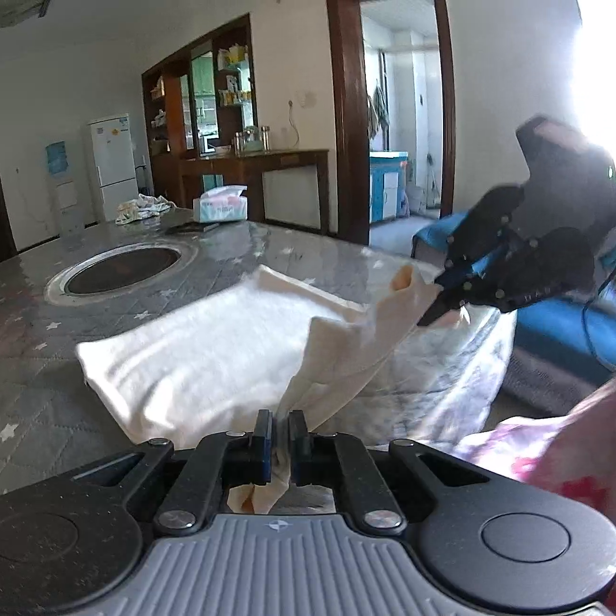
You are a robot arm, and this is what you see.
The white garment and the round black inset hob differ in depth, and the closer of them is the white garment.
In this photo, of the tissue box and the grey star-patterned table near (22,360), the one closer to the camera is the grey star-patterned table.
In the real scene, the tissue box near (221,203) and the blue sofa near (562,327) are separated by 112.5 centimetres, point to point.
